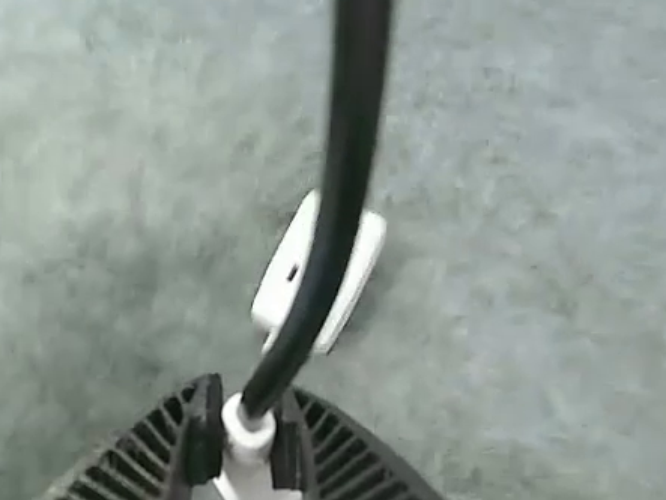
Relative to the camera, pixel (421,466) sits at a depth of 21.4 cm.
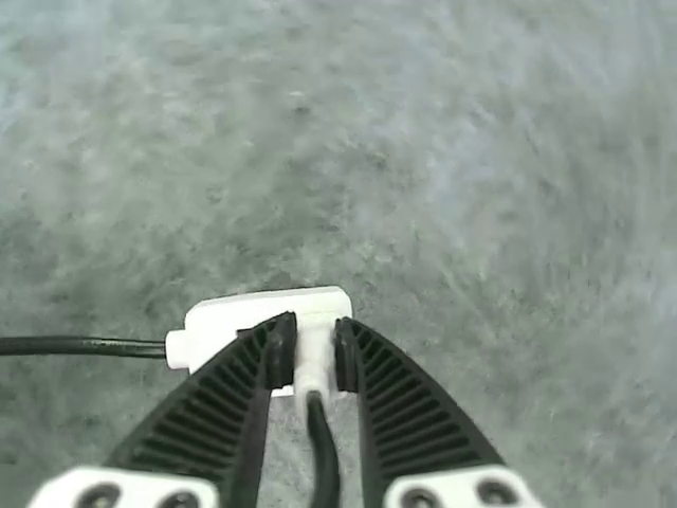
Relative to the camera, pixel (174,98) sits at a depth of 16.4 cm.
